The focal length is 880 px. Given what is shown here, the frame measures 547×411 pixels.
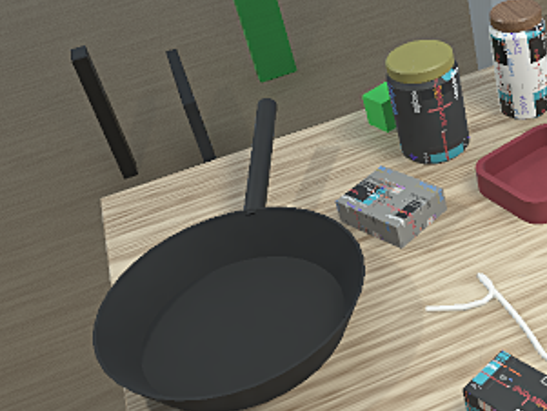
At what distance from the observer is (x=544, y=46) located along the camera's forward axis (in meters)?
0.91

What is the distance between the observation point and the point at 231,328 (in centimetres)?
81.4

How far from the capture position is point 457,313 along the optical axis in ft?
2.47

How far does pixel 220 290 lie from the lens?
86.2cm

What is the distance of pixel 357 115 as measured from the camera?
106.5 centimetres

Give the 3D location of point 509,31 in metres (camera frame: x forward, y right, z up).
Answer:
(0.898, 0.247, 0.183)

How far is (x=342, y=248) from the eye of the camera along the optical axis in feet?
2.69

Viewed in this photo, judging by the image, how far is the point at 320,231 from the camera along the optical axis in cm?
84.6

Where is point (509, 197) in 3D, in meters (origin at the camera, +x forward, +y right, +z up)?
(0.827, 0.227, 0.007)

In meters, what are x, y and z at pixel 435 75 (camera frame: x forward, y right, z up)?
(0.876, 0.163, 0.132)

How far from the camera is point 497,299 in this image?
749 mm

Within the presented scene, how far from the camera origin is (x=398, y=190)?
0.87m
